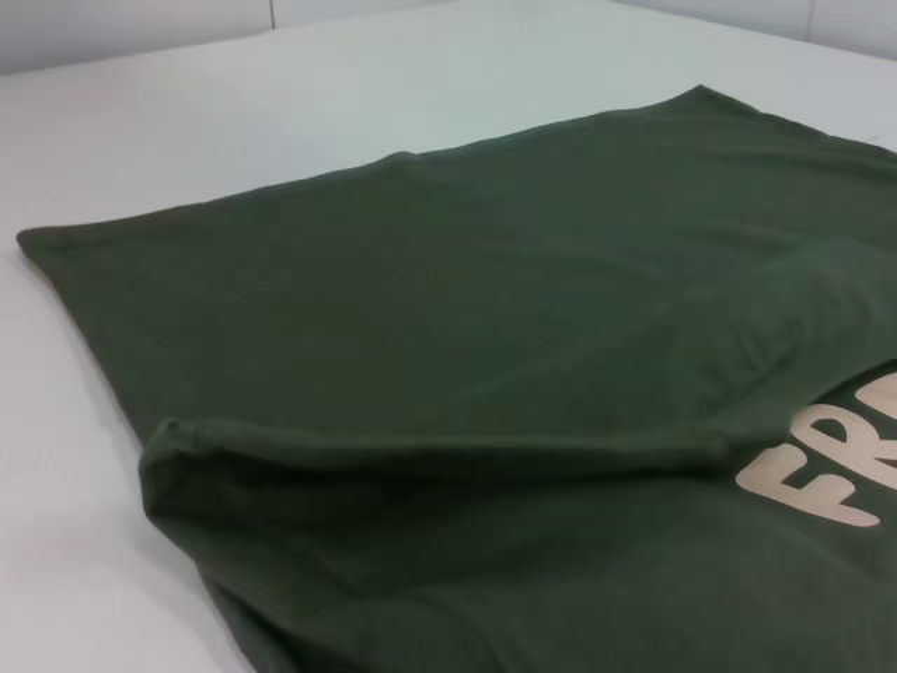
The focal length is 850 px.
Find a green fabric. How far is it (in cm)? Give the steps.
Location: (450, 398)
Opposite edges: (110, 380), (844, 380)
Size in the image = 844 - 110 = 734 px
Actual size: about 29.5 cm
Distance = focal length * actual size / size in the image = 850 * 29.5 / 734 = 34.2 cm
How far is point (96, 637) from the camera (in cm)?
24.4
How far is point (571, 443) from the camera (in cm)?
30.9
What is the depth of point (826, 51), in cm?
82.3
